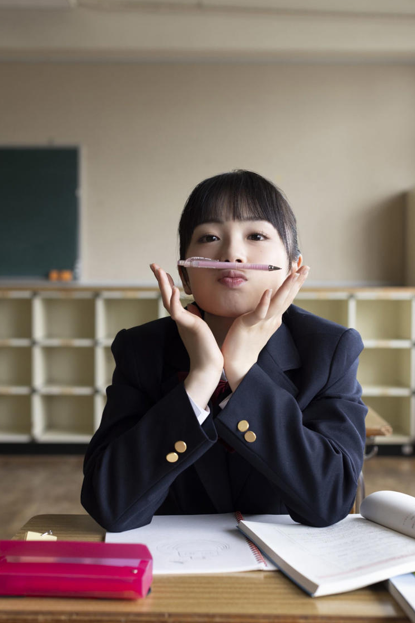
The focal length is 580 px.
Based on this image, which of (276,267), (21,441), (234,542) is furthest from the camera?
(21,441)

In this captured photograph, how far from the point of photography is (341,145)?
15.1 ft

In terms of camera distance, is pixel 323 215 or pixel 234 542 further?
pixel 323 215

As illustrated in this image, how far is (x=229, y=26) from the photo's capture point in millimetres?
4224

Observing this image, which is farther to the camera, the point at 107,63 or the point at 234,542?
the point at 107,63

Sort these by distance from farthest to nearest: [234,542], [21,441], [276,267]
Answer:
[21,441] → [276,267] → [234,542]

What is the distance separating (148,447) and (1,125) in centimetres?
432

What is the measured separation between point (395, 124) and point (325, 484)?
168 inches

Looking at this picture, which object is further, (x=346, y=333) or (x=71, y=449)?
(x=71, y=449)

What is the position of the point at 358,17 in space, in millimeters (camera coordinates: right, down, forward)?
(1090, -2116, 4182)

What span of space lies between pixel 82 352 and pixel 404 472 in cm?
254

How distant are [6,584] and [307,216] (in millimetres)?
4237

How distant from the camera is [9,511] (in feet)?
10.3

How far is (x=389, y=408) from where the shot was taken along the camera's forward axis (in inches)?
180

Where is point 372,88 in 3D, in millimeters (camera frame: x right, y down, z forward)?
(1301, -1764, 4588)

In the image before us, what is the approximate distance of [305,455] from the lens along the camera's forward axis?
951 millimetres

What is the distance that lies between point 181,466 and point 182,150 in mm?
3987

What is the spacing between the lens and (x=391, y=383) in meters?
4.54

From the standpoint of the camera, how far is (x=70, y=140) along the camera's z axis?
15.2ft

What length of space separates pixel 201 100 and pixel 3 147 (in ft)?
5.30

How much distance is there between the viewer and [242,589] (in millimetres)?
702

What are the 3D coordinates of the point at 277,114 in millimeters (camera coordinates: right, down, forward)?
(555, -1561, 4607)

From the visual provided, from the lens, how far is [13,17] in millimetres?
4198
